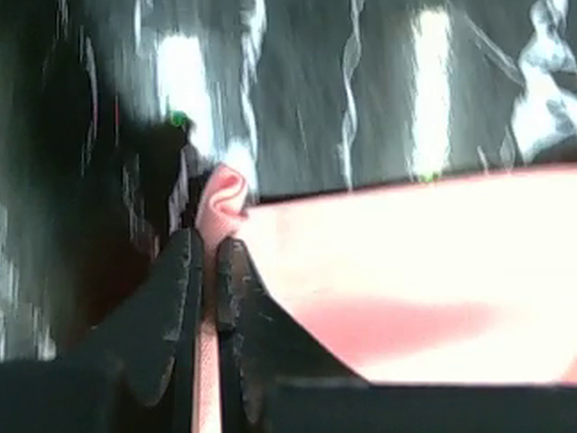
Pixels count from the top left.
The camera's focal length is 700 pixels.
Query: Compute the depth of point (563, 155) in camera coordinates. Measure in cm. Just the number.
Result: 21.0
Query: Please report the distance between the lens and point (182, 307). Measure in cm. Just the number.
Result: 10.6
Query: how far between point (510, 232) and point (554, 31)
Measure in cm. Just the number.
Result: 5.7
Query: Which of these two is further from the camera: point (419, 316), point (120, 332)?
Result: point (419, 316)
Query: What distance is point (554, 31) from the camera at? Measure in cm. Just the number.
Result: 19.2
Query: What distance separates point (563, 155) from point (120, 332)? Measure in cm. Just the number.
Result: 16.1
